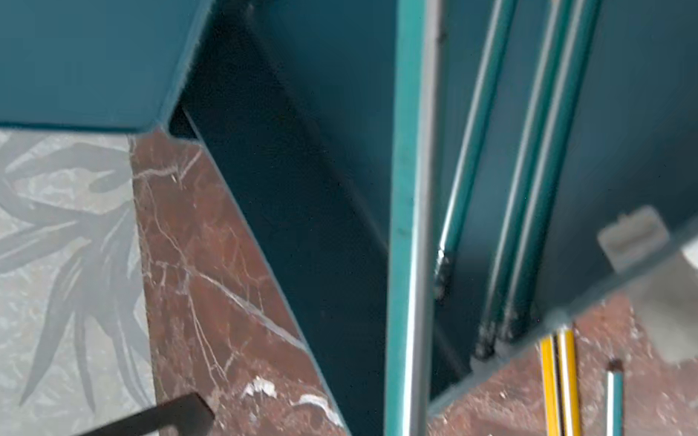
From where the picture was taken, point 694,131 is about 12.9cm away.
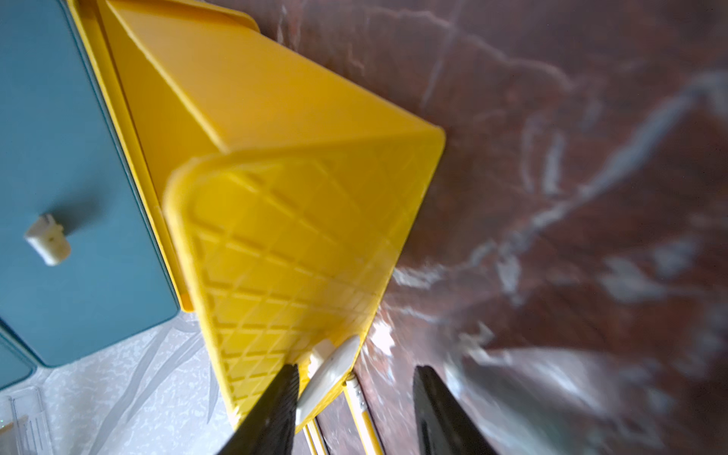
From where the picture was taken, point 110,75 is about 11.2cm away.
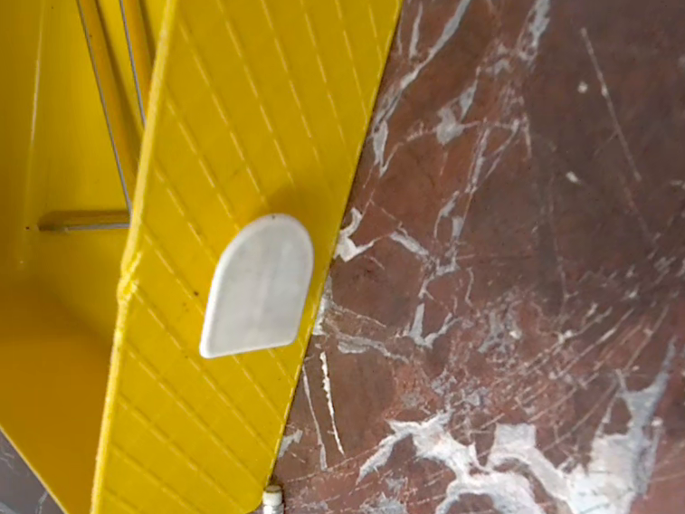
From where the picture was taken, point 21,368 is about 25.7cm away.
